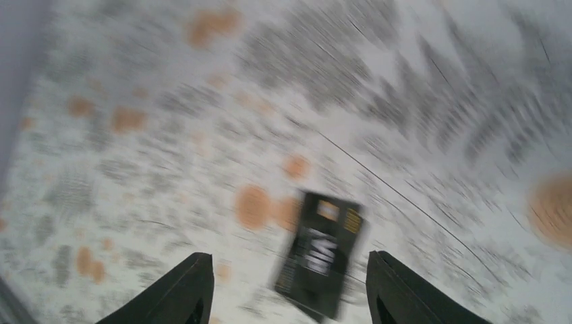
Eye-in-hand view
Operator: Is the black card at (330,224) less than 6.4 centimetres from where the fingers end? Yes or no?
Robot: no
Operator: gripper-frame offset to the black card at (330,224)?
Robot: right: 2.9 centimetres, down: 6.5 centimetres and forward: 11.0 centimetres
